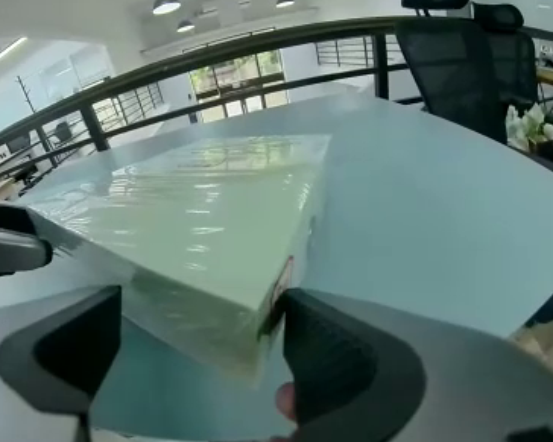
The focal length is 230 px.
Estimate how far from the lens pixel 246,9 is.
4.80 metres.
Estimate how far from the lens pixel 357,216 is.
0.29 metres.
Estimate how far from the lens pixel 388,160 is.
0.38 metres.
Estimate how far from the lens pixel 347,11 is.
4.58 metres.
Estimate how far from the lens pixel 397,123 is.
0.51 metres.
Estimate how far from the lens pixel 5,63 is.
1.81 metres.
